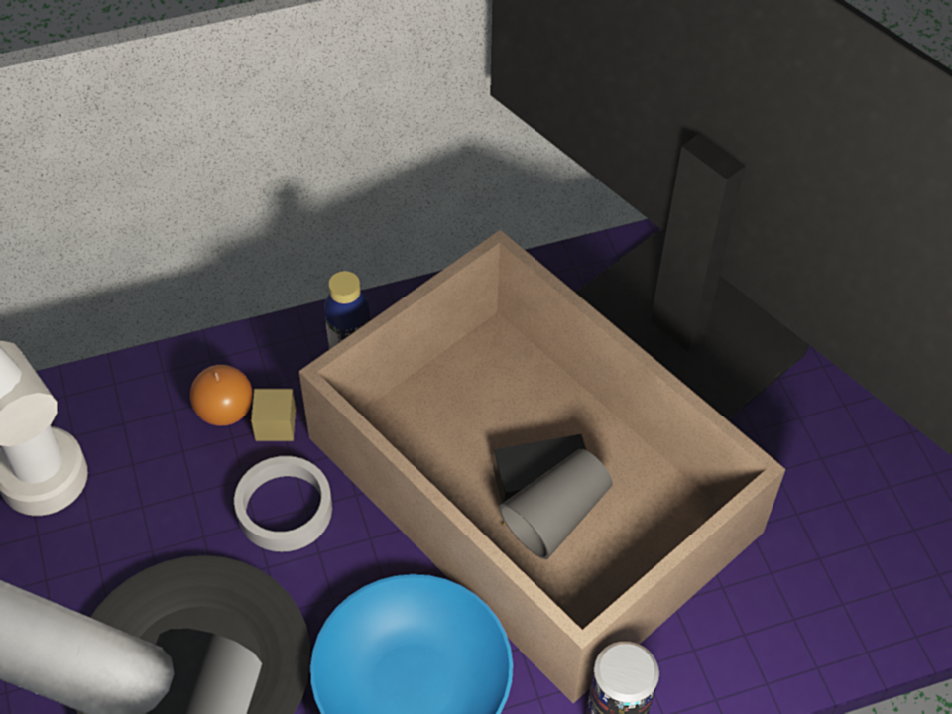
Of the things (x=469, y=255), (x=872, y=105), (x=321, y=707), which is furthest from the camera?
(x=469, y=255)

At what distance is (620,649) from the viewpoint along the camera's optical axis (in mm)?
1225

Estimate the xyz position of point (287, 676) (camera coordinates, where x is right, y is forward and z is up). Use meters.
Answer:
(-0.171, 1.336, -0.289)

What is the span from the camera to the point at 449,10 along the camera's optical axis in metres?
1.564

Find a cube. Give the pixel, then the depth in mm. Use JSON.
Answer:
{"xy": [274, 415], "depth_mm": 1467}

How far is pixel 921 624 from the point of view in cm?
138.6

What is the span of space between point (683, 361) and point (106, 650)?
89.3 cm

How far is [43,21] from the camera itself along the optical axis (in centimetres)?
298.2

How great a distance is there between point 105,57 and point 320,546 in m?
0.530

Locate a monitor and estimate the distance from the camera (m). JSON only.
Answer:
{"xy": [756, 184], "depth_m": 1.345}

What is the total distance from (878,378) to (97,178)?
2.760 feet

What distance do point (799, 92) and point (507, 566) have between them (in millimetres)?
472

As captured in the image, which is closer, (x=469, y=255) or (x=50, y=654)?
(x=50, y=654)

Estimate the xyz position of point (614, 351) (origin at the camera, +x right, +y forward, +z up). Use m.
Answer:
(0.134, 1.436, 0.005)

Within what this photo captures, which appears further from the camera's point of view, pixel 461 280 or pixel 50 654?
pixel 461 280

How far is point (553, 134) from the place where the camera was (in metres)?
1.558

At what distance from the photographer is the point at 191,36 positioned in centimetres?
148.2

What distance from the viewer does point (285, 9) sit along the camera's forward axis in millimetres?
1492

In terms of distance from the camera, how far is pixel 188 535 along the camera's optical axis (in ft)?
4.697
